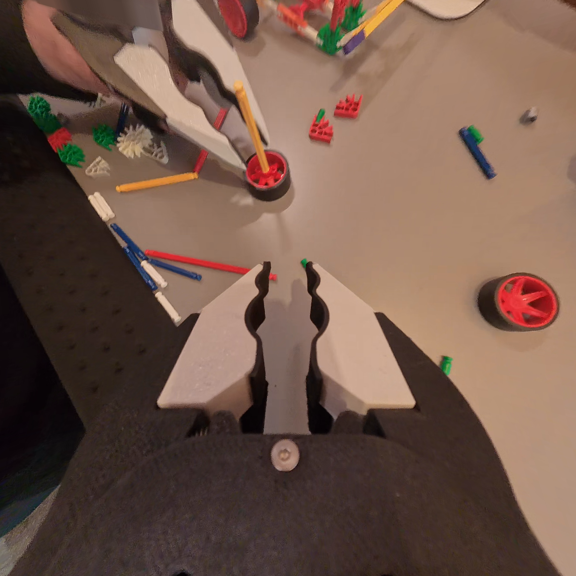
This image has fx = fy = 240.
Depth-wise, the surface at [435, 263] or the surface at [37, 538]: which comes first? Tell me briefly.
The surface at [37, 538] is closest.
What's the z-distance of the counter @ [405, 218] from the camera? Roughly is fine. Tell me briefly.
I'd estimate 9 inches.
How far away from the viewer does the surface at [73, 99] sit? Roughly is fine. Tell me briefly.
Somewhere near 9 inches.
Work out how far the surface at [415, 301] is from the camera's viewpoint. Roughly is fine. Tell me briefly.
I'd estimate 8 inches.
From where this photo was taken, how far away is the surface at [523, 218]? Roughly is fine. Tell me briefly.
Roughly 8 inches.
